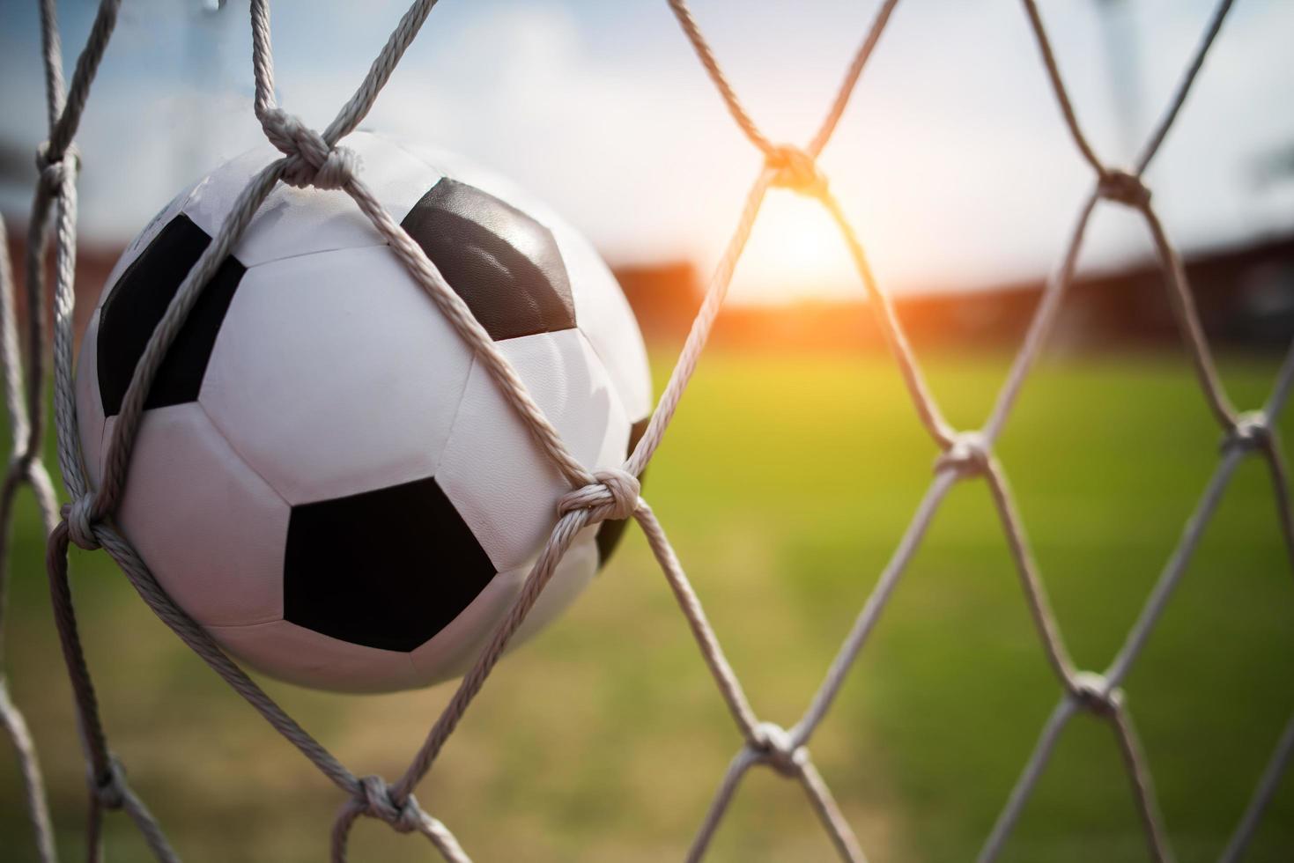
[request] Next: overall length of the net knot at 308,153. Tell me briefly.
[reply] Probably 3.8 centimeters.
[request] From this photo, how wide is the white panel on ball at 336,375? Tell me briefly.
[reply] It measures about 8.9 centimeters.
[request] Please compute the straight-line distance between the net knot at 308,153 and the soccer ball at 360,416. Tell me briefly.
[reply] About 9.7 centimeters, straight-line.
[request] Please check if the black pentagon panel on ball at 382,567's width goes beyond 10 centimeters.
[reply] No
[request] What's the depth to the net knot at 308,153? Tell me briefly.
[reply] It's roughly 41.2 centimeters from the lens.
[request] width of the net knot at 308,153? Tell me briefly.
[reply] About 2.1 centimeters, judging by the image.
